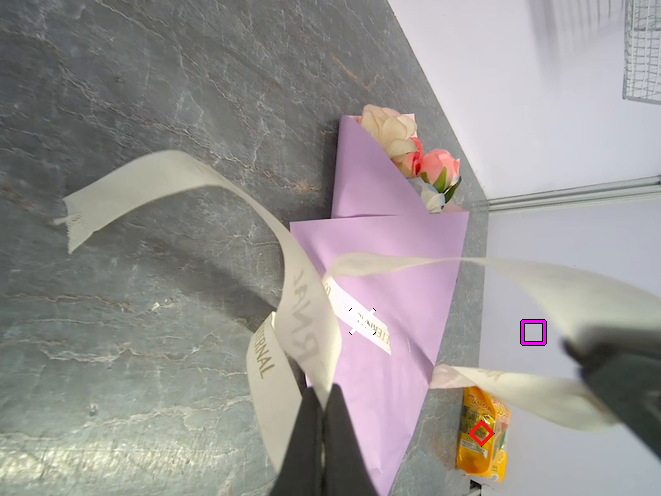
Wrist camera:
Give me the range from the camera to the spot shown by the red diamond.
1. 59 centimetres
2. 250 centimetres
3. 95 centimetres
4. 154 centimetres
1
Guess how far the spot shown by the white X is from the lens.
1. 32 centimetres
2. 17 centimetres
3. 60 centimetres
1
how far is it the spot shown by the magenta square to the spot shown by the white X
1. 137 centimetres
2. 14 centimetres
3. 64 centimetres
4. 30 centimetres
3
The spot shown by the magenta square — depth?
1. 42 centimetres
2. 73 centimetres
2
